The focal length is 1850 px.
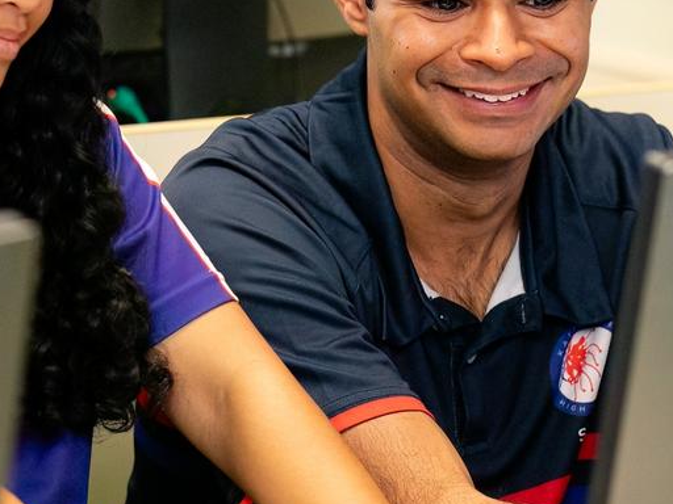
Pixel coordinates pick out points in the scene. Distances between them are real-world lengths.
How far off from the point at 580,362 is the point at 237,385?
0.36 metres

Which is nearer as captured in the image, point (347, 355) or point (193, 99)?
point (347, 355)

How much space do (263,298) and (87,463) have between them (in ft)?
0.68

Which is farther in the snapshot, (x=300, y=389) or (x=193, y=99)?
(x=193, y=99)

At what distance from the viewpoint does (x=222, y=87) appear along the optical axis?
101 inches

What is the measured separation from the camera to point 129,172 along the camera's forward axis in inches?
60.8

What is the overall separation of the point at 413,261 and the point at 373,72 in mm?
190

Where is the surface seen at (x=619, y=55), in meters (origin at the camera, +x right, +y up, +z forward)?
(0.47, 0.33, 3.10)

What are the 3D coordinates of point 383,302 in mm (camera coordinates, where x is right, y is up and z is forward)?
(41, -44, 1619)

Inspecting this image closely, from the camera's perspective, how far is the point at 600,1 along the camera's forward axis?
313 centimetres

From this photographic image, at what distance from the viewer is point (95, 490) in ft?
6.05

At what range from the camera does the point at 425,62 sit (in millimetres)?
1657

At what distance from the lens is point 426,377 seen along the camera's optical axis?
1635 millimetres

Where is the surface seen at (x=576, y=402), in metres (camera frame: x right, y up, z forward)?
(0.22, -0.14, 1.68)

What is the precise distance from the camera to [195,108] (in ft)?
8.38

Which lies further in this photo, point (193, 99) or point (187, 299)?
point (193, 99)

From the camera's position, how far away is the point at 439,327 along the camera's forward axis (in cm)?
163

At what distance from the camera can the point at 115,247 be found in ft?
4.95

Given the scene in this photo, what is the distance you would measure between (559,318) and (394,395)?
0.22m

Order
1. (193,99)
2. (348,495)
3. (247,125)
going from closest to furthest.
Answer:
(348,495)
(247,125)
(193,99)

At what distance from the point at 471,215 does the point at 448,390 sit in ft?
0.53

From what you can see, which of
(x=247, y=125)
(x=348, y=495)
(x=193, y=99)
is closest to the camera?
(x=348, y=495)

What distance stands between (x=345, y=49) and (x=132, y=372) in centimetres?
130
